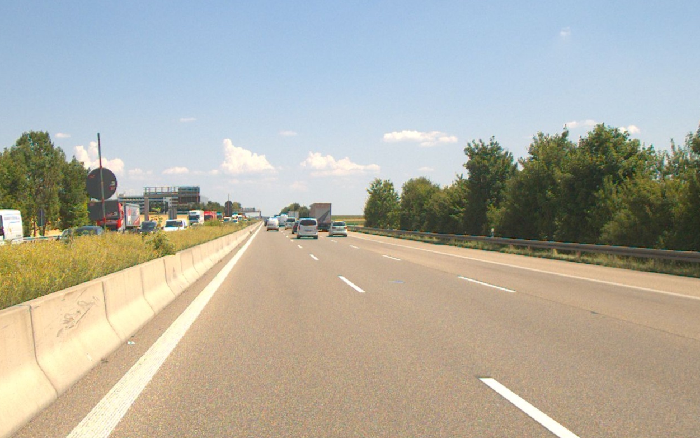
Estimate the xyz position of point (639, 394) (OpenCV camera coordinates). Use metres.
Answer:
(2.66, 1.54, 8.53)

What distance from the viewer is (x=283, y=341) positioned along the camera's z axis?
1185 cm

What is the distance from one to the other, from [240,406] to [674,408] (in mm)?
3653

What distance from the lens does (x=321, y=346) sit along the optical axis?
37.6 feet

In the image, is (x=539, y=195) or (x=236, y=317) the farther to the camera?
(x=539, y=195)

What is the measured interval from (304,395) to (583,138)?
4625 centimetres

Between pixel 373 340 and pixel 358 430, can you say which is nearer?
pixel 358 430

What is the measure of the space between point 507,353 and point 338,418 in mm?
4364

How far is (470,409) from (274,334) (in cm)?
532

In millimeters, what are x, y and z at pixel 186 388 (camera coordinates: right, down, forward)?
(-1523, 1503, 8333)

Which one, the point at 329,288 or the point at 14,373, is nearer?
the point at 14,373

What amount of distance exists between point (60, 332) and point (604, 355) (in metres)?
6.32

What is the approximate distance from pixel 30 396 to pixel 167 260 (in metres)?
11.7

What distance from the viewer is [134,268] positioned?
14033 mm

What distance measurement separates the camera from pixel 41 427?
6643 millimetres

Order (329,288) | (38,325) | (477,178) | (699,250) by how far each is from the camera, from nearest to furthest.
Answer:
(38,325), (329,288), (699,250), (477,178)

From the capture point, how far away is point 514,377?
939 centimetres

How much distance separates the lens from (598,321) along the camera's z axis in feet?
48.8

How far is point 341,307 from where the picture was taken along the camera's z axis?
1691 centimetres

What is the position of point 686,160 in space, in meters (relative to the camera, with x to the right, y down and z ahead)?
(15.16, -2.52, 41.90)

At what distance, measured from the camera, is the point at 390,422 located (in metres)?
7.15

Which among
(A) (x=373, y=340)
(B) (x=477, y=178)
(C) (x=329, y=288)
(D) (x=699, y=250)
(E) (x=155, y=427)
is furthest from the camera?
(B) (x=477, y=178)

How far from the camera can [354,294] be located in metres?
20.0
